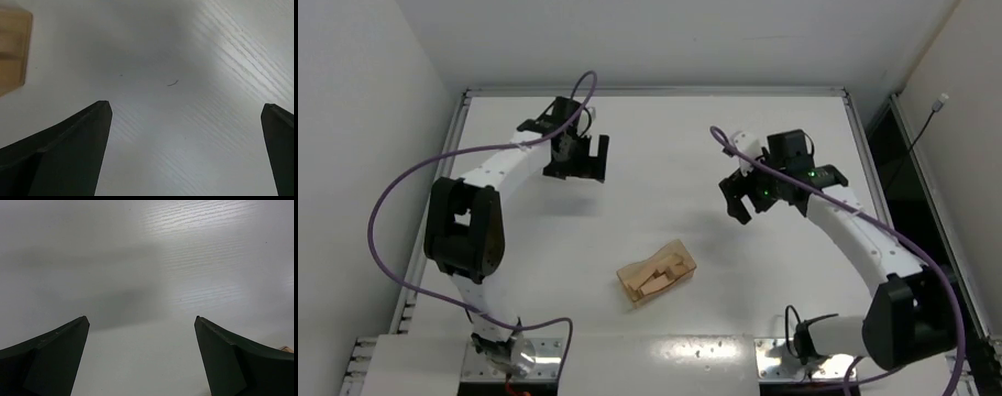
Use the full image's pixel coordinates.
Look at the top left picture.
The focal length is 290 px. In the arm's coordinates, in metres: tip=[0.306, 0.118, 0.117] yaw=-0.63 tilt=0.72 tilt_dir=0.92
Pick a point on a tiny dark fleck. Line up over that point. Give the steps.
Tiny dark fleck: pixel (174, 84)
Where the gripper would land: (182, 73)
Error right in the image ≈ -0.008 m
Error up in the image ≈ -0.009 m
Image right, in the arm's axes = (cos(yaw), sin(yaw)) = (cos(-0.63), sin(-0.63)) = (0.808, -0.589)
Image up, in the arm's axes = (-sin(yaw), cos(yaw)) = (0.589, 0.808)
Move = error right × image right + error up × image up = -0.008 × (0.808, -0.589) + (-0.009) × (0.589, 0.808) = (-0.012, -0.003) m
New position = tip + move = (0.306, 0.118) + (-0.012, -0.003) = (0.294, 0.115) m
Distance to move = √((-0.012)² + (-0.003)²) = 0.012 m
Lined up to begin with (within 0.02 m)? 0.012 < 0.02, so yes
